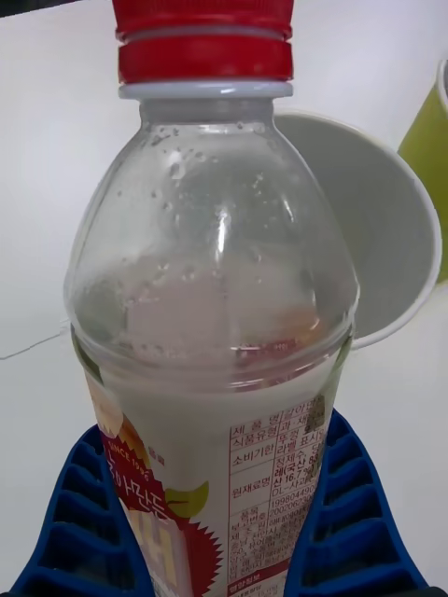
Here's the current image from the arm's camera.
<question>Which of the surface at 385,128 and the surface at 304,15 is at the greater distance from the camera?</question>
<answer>the surface at 304,15</answer>
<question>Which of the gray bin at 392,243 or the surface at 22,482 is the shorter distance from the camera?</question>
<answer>the gray bin at 392,243</answer>
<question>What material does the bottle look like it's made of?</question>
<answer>Clear plastic</answer>
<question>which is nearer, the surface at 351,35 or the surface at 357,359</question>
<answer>the surface at 357,359</answer>
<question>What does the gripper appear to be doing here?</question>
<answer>It appears to be gripping a bottle, or about to grip it.</answer>
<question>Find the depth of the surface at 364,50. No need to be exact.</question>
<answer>68 centimeters</answer>
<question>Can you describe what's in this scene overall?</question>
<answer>A clear bottle with a red cap and a label with Korean text stands between two blue gripper fingers. Behind it are a round whitish-gray container and part of a green one, all on a white surface.</answer>
